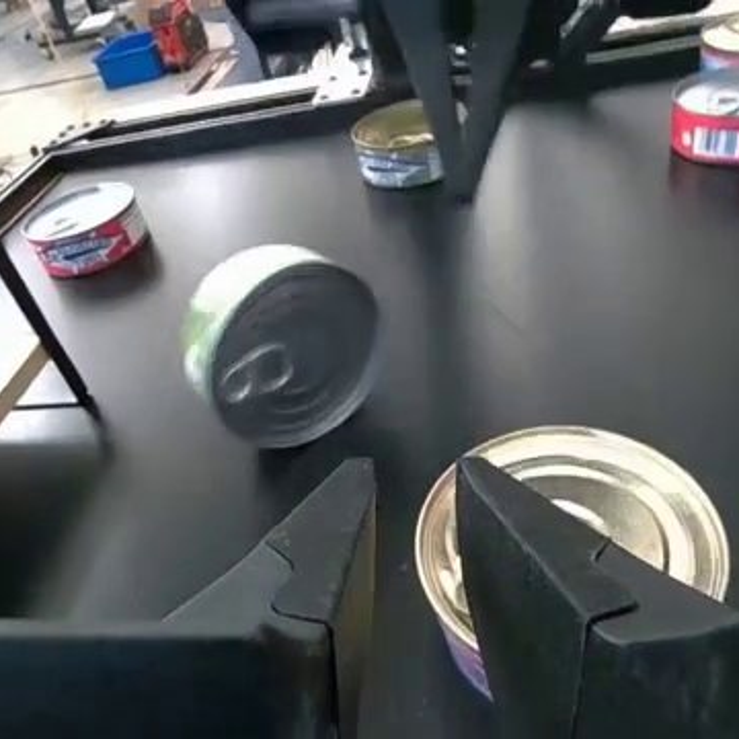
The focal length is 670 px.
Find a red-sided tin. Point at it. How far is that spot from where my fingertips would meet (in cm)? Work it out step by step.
Where the fingertips would meet: pixel (423, 493), depth ~ 11.0 cm
Red-sided tin: pixel (85, 232), depth ~ 46.9 cm
Forward = object depth - fingertip depth = 46.9 - 11.0 = 35.9 cm
Right of the fingertips ~ -20.6 cm
Down from the fingertips ~ -12.1 cm
Distance = sqrt(forward**2 + right**2 + down**2) = sqrt(35.9**2 + (-20.6)**2 + (-12.1)**2) = 43.1 cm
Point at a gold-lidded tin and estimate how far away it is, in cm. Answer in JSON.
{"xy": [401, 163], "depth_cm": 47.1}
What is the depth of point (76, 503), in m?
0.305
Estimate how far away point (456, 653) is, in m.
0.199
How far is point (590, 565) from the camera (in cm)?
6.9
